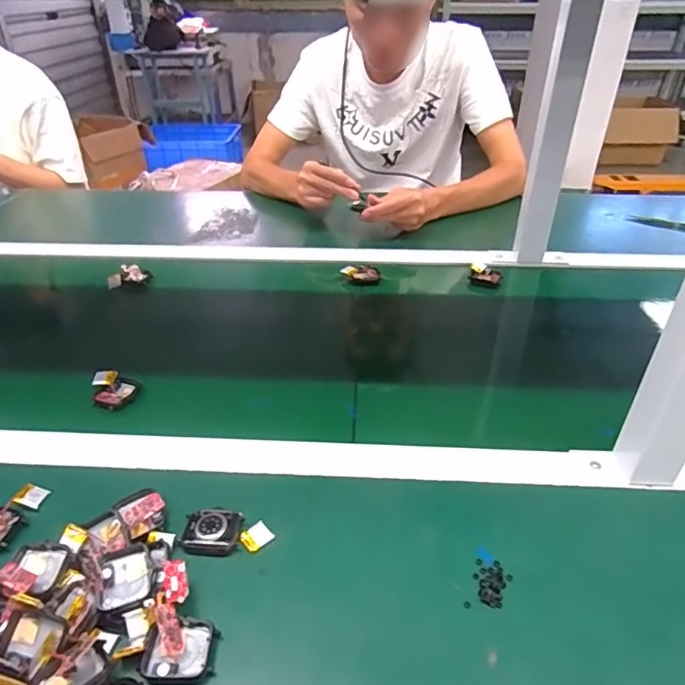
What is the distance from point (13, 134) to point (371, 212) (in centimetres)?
85.3

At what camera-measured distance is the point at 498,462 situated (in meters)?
0.482

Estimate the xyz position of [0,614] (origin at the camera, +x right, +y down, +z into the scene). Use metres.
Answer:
(-0.239, 0.190, 0.363)

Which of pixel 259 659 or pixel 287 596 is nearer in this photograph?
pixel 259 659

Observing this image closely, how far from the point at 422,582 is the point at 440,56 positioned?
0.951 metres

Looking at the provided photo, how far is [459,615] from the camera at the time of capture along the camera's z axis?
0.366m

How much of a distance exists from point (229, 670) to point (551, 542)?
0.843 feet

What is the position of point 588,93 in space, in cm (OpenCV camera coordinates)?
(110.2, -111.6, 232.8)

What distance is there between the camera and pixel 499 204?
3.152ft

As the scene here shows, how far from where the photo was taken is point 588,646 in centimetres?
35.2

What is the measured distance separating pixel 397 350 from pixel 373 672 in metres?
0.926

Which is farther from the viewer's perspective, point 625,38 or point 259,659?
point 625,38

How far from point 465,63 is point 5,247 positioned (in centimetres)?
87.2

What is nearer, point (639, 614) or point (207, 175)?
point (639, 614)

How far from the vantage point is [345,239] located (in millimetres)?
1151

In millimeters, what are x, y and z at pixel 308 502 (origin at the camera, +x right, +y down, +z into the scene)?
(-29, 137, 446)

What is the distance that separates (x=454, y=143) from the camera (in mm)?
1145

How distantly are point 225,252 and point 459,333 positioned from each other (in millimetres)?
712

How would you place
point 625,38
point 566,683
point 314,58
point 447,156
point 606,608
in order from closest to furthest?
point 566,683
point 606,608
point 314,58
point 447,156
point 625,38

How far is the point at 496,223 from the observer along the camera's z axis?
951 millimetres

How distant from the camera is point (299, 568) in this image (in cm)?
39.9

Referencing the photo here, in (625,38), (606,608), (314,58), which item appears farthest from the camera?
(625,38)

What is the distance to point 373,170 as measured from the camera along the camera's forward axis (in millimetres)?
1138
